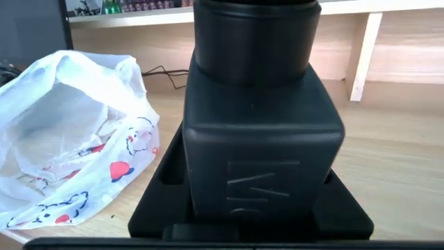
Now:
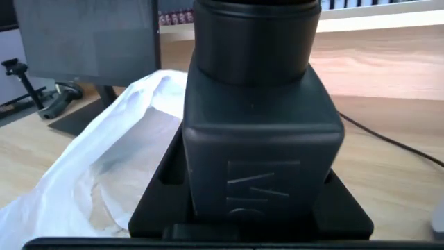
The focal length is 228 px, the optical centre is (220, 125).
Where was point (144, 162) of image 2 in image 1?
[60, 126]
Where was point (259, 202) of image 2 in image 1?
on the gripper
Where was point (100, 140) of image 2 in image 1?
[11, 105]
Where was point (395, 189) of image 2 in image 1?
hidden
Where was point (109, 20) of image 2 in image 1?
[30, 11]
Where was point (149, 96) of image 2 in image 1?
[53, 72]
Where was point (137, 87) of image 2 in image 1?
[42, 64]
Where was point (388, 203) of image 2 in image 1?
hidden
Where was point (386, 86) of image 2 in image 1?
hidden
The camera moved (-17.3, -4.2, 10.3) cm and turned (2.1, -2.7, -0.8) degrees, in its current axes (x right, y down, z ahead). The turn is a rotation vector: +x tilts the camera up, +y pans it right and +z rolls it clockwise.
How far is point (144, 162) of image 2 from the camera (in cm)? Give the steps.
In image 1: (60, 126)
Lens distortion: small
Without the rotation = (60, 126) rotated by (-2.1, 2.7, 0.8) degrees = (75, 132)
Parallax in x = 75 − 144 = -69 px
Pixels from centre = 75 − 220 = -145 px
Depth = (focal length × move right − pixels from centre × move ahead) / parallax = (228 × (-17.3) − (-145) × 10.3) / (-69) = (-3944.4 − (-1493.5)) / (-69) = -2450.9 / (-69) = 35.5 cm
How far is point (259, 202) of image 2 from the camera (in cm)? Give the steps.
In image 1: it moves with the camera, so can't triangulate
Depth ≈ 6.6 cm
